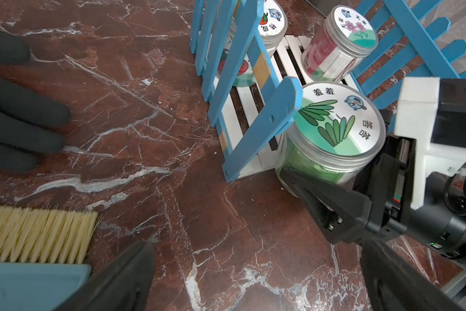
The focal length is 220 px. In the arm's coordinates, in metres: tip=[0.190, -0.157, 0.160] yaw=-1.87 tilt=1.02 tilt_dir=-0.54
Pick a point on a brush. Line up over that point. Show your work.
Brush: at (16, 234)
Spot straight below the gripper: (201, 254)
Gap right in the image ~ -0.150 m
Gap up in the image ~ 0.013 m
Image right, in the arm's axes = (cos(yaw), sin(yaw)) = (cos(-1.87), sin(-1.87)) = (-0.295, -0.956)
Image up, in the arm's axes = (-sin(yaw), cos(yaw)) = (0.956, -0.295)
Move = gap right * image right + gap up * image up = -0.150 * (-0.295, -0.956) + 0.013 * (0.956, -0.295) = (0.057, 0.140) m
Target = tip + move = (0.190, -0.157) + (0.057, 0.140) = (0.247, -0.017) m
Length of the move = sqrt(0.057**2 + 0.140**2) = 0.151 m
Lined up before the move (within 0.02 m)? 0.151 >= 0.02, so no
